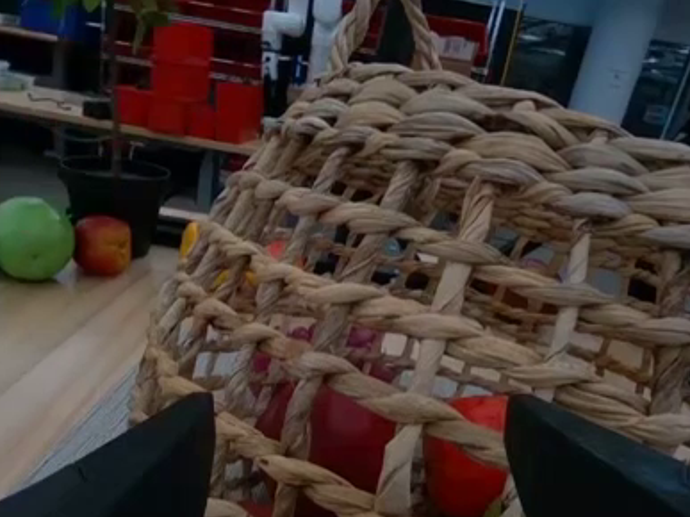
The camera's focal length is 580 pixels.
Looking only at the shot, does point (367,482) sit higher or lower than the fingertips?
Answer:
Lower
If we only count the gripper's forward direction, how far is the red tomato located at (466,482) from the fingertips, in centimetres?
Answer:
10.6 centimetres
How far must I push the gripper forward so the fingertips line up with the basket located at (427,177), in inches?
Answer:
2.4 inches
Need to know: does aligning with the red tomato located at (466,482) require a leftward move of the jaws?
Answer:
Nope
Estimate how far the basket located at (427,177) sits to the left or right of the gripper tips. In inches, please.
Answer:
Right: 0.7 inches
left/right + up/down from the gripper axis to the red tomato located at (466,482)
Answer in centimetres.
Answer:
Right: 5.1 centimetres and down: 8.8 centimetres
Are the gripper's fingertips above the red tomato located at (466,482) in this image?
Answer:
Yep
